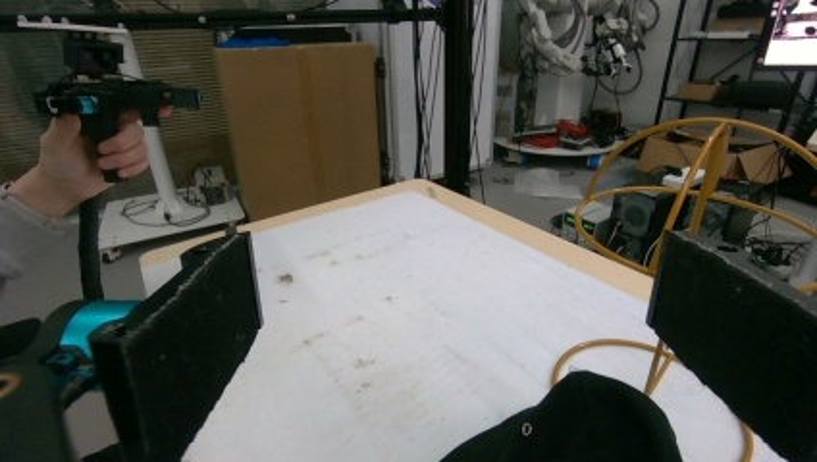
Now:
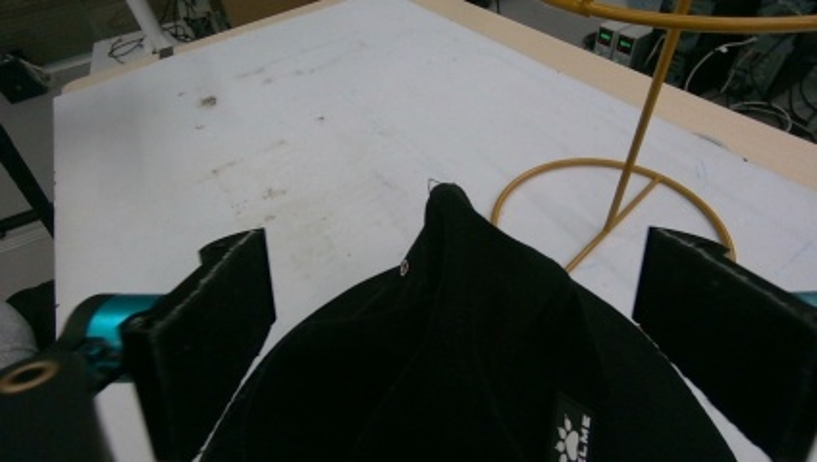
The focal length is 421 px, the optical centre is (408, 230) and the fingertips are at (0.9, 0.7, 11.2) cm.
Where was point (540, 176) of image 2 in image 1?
[580, 353]
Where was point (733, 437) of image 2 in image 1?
out of view
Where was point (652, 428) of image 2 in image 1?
out of view
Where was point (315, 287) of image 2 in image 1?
[420, 448]
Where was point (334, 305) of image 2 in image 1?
out of view
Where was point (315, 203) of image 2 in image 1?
[401, 372]
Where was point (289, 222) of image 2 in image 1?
[384, 389]
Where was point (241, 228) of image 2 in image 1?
[343, 393]
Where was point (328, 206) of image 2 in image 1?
[414, 376]
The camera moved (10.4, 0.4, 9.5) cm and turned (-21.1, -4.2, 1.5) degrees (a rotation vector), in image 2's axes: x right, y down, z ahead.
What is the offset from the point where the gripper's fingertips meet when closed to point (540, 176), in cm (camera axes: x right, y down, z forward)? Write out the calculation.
Same point in image 1: (580, 353)
Lens distortion: small
With the camera's turn undone = (580, 353) rotated by (21.1, 4.2, -1.5) degrees = (612, 191)
Disparity in x = 612 - 540 = 72 px
Pixels from centre = 612 - 408 = 204 px
Depth = (focal length × move right - pixels from centre × move ahead) / disparity = (421 × 10.4 - 204 × 9.5) / 72 = (4378.4 - 1938) / 72 = 2440.4 / 72 = 33.9 cm
Right of the camera = (x - centre x) × depth / focal length = (540 - 408) × 33.9 / 421 = 10.6 cm
Down from the camera = (y - centre y) × depth / focal length = (176 - 230) × 33.9 / 421 = -4.3 cm
Offset = (right, down, depth) - fingertips = (10.6, -4.3, 33.9) - (0.9, 0.7, 11.2) = (9.7, -5.0, 22.7) cm
Between the fingers? no
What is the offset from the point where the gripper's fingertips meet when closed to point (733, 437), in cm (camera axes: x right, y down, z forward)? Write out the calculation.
Same point in image 1: out of view, so can't triangulate
Estimated depth ≈ 18.9 cm
Right of the camera ≈ 14.8 cm
Down from the camera ≈ 9.5 cm
Offset = (right, down, depth) - fingertips = (14.8, 9.5, 18.9) - (0.9, 0.7, 11.2) = (13.9, 8.8, 7.7) cm
Between the fingers? no
